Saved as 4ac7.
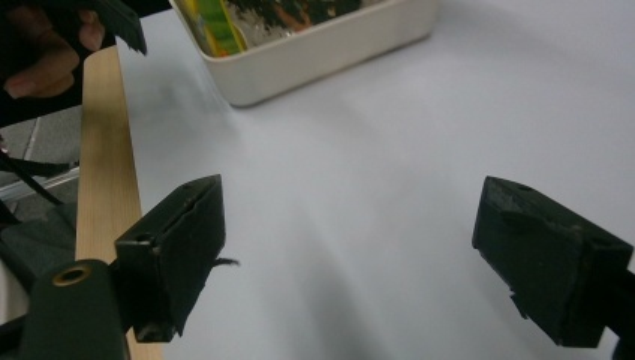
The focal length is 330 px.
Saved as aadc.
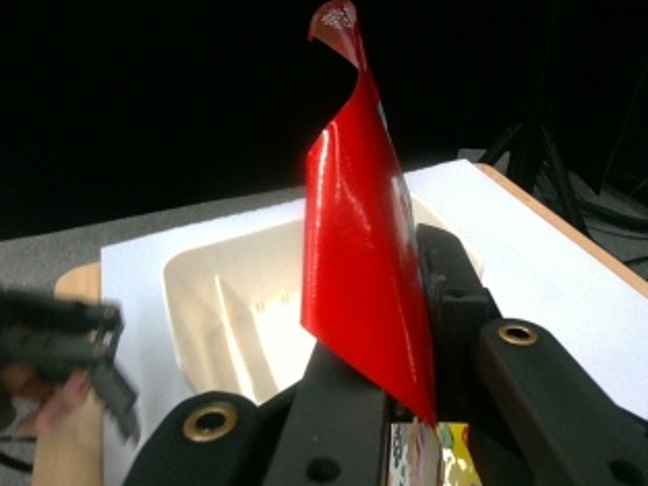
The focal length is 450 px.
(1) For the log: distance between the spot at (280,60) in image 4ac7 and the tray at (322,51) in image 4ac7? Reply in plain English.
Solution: I'd say 3.7 centimeters.
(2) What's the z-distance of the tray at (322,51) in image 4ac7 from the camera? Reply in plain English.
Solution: 26.3 centimeters or so.
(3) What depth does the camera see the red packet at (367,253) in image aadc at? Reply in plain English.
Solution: The red packet at (367,253) in image aadc sits about 6.9 centimeters away.
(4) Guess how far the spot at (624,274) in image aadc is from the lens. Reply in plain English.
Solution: Approximately 45.5 centimeters.
